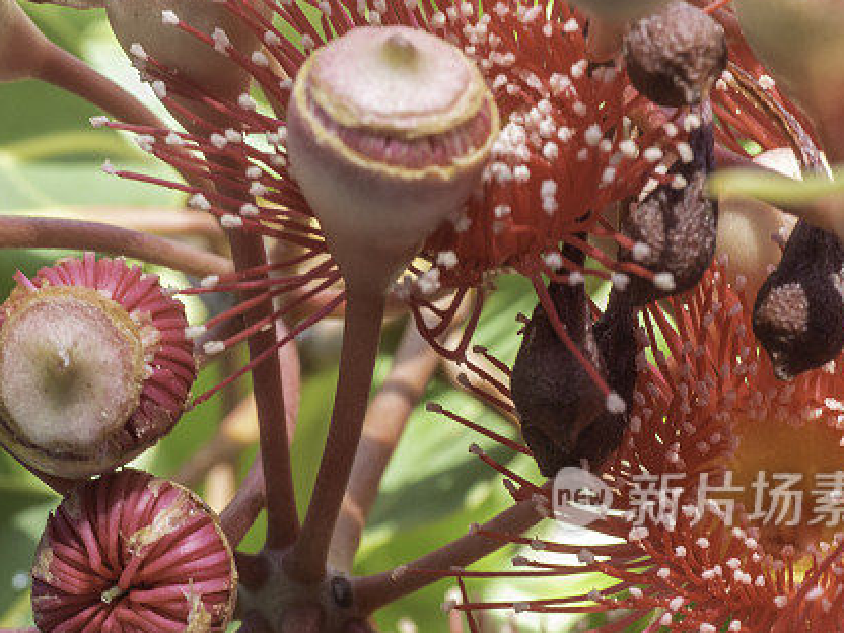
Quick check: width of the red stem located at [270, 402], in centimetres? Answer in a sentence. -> A grasp on the red stem located at [270, 402] requires a jaw opening of about 0.2 centimetres.
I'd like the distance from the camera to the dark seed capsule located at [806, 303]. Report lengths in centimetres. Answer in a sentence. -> From the viewpoint of this photo, the dark seed capsule located at [806, 303] is 12.8 centimetres away.
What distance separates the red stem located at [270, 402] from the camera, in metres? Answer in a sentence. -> The distance from the camera to the red stem located at [270, 402] is 0.140 metres.
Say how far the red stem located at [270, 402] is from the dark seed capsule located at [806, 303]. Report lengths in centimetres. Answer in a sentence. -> The vector from the red stem located at [270, 402] to the dark seed capsule located at [806, 303] has a length of 2.8 centimetres.
